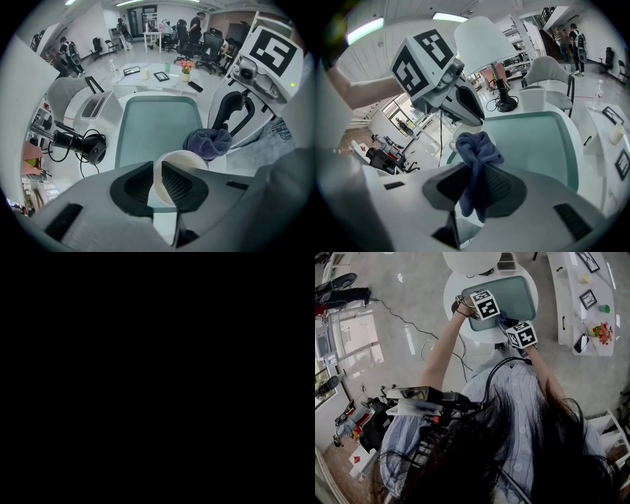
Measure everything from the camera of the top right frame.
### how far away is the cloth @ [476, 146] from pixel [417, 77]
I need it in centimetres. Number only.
12.0

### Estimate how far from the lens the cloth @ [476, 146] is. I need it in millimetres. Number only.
110

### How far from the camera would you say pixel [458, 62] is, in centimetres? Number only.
10.3

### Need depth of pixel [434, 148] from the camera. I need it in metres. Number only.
1.866

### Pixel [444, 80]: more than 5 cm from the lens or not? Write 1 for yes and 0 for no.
1

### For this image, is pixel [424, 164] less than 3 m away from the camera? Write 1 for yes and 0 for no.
1

